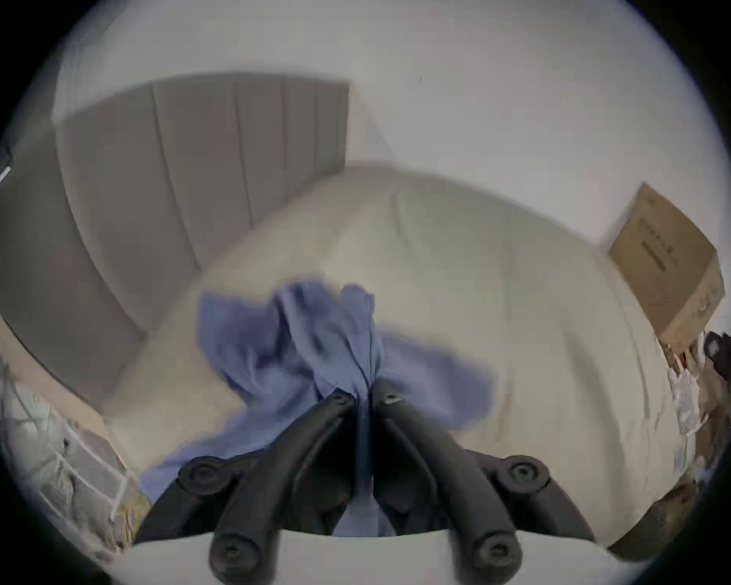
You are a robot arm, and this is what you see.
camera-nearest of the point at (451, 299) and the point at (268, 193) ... The point at (451, 299)
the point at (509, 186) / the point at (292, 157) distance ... 0.881 metres
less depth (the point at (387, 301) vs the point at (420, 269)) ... The point at (387, 301)
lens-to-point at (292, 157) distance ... 0.491 metres
